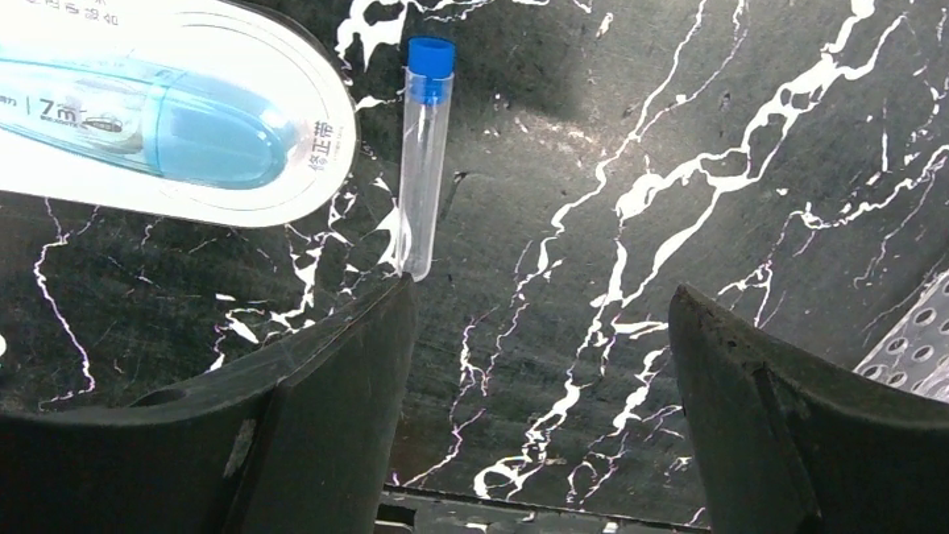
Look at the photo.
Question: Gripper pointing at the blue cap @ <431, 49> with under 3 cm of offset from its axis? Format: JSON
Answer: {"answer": false}

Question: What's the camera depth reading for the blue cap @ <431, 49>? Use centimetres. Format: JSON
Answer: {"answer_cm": 15.7}

